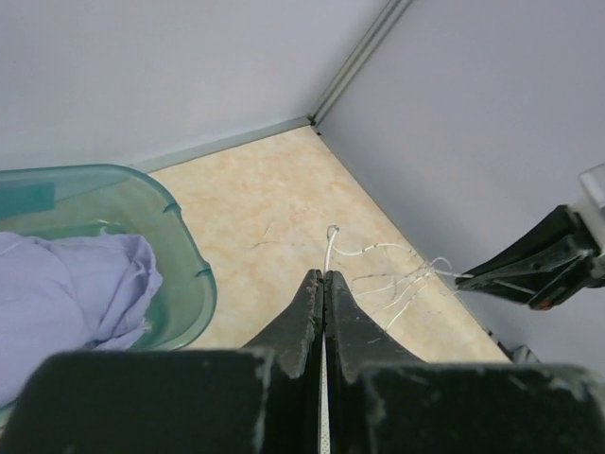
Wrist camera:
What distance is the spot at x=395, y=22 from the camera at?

Roughly 824mm.

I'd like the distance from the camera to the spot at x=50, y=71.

Estimated at 432mm.

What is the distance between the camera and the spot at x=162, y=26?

479mm from the camera.

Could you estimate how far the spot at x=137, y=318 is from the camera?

About 472mm.

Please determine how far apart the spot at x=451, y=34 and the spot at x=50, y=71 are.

Somewhere around 676mm.

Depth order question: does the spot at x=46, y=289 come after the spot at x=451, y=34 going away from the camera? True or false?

False.

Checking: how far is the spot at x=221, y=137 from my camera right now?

Estimated at 784mm.

